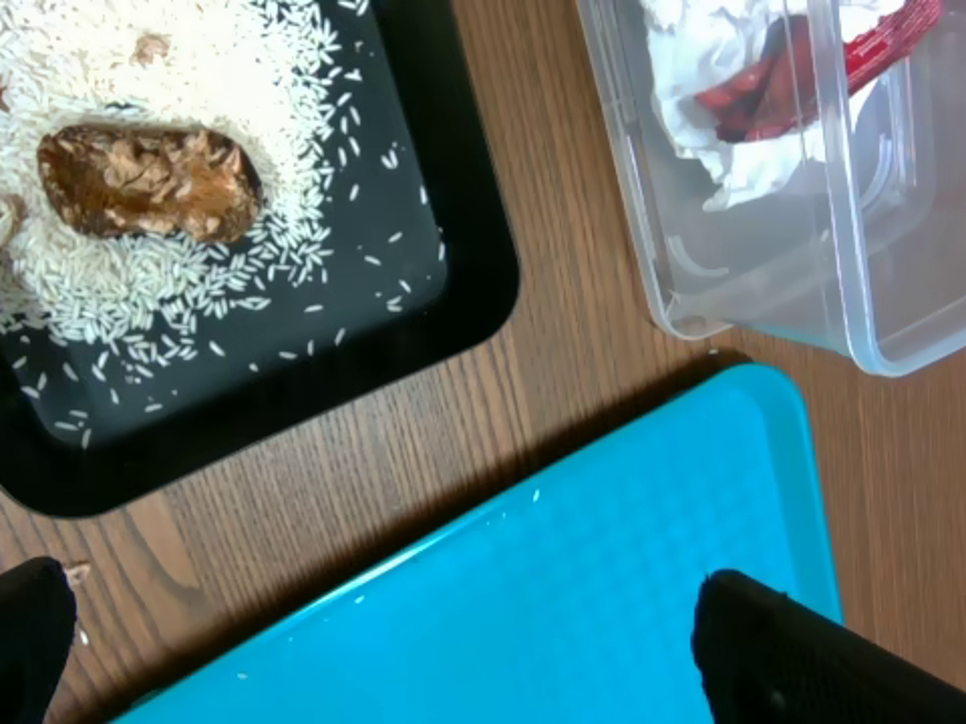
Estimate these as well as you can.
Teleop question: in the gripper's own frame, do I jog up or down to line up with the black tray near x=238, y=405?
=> down
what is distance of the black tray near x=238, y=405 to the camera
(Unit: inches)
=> 9.8
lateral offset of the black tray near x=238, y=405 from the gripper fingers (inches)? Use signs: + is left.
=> +2.2
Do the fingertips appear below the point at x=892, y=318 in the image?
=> yes
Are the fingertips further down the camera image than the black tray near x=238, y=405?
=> yes
